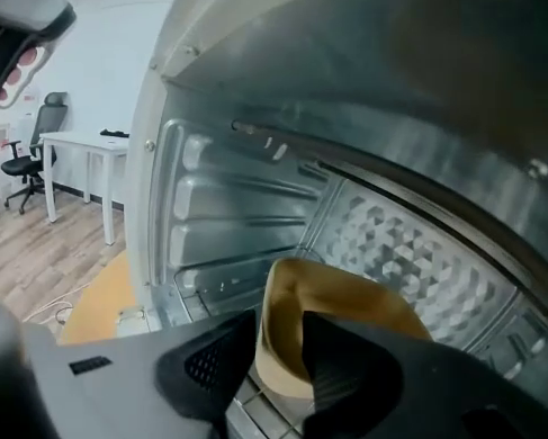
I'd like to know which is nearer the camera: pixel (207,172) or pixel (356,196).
Pixel (207,172).
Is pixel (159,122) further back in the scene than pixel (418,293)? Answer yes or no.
No.
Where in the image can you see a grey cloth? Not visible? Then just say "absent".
absent
